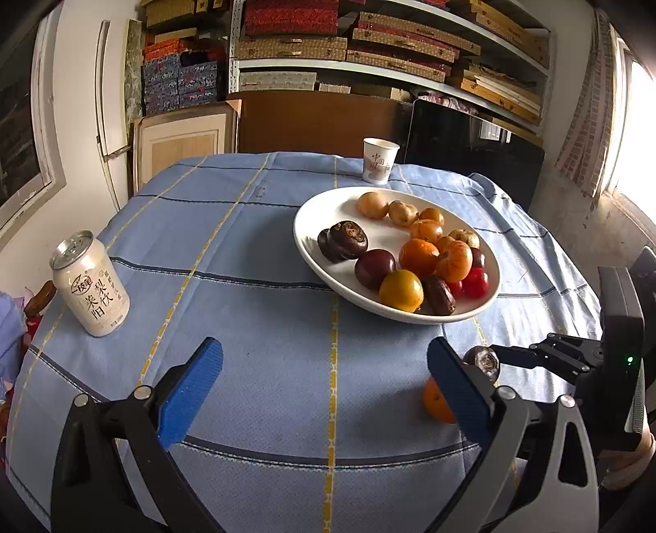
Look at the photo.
What's the depth of the surface at column 392, row 307 in this frame? Use inches. Round it.

around 8 inches

What is the depth value of the surface at column 493, row 268? Use inches. Round it.

around 10 inches

Find the paper cup and give the pixel. It may not be in the frame, in which case answer NOT_FOUND.

column 379, row 164

